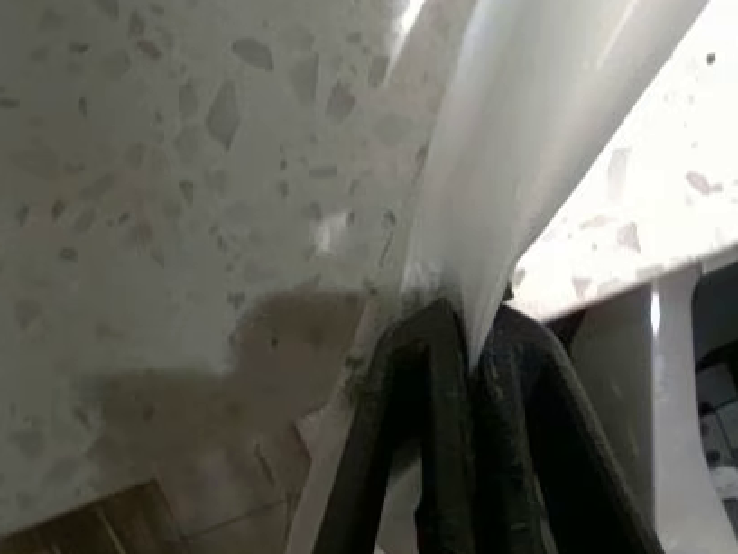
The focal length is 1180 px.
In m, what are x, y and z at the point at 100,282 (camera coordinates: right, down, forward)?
(-0.037, 0.001, 0.164)

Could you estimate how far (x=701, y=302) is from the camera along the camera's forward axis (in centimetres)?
83.1

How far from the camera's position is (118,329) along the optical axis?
0.543 ft

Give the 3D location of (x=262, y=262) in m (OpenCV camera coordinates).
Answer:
(-0.015, -0.002, 0.164)

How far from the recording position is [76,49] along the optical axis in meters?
0.155

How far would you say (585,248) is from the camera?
0.166m

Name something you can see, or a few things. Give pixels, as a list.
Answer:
- long sachet [603, 6]

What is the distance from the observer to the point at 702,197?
0.540 feet

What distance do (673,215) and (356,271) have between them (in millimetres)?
45

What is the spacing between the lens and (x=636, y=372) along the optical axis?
0.834 meters

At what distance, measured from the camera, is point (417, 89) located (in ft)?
0.520

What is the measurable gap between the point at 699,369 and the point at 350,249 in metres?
0.731

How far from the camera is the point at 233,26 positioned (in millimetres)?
155
